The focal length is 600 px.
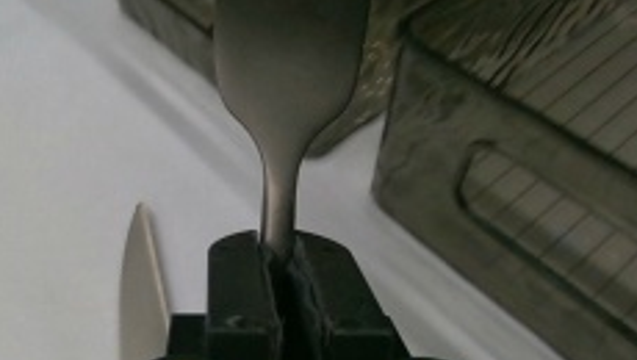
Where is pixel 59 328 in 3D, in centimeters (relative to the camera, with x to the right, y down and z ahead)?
(-9.1, 5.2, 19.7)

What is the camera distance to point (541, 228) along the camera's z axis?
0.232 m

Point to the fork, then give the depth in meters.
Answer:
(286, 45), 0.092 meters

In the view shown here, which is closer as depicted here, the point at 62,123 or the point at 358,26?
the point at 358,26

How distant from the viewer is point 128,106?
0.875ft

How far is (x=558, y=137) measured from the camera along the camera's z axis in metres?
0.157

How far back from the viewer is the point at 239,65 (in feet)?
0.300

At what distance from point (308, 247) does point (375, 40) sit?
14.5cm

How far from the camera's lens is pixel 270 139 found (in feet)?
0.303

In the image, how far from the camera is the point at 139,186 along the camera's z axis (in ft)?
0.781

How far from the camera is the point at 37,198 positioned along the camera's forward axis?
0.233 meters

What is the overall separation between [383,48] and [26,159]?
0.505 feet

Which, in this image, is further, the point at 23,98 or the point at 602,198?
the point at 23,98

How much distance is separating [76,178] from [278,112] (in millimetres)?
176

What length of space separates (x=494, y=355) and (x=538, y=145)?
0.242 feet

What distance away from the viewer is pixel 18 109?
26.5 cm

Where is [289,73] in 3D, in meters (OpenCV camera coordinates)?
(-0.005, -0.016, 0.092)

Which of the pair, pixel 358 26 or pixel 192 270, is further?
pixel 192 270
